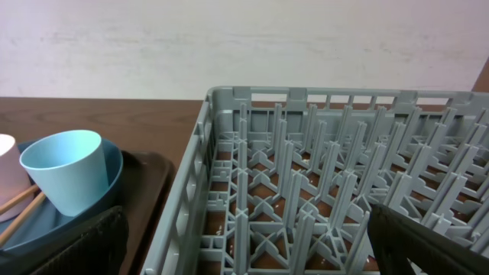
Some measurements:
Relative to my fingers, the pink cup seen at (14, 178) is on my left.
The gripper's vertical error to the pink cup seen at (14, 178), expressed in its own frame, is 0.086 m down.
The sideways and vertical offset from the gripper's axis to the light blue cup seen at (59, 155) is 0.220 m left and 0.072 m down.
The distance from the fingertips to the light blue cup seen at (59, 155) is 0.296 m.
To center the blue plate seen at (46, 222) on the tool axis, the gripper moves 0.229 m left and 0.139 m down.
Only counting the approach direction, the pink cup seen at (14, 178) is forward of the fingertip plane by 0.157 m.
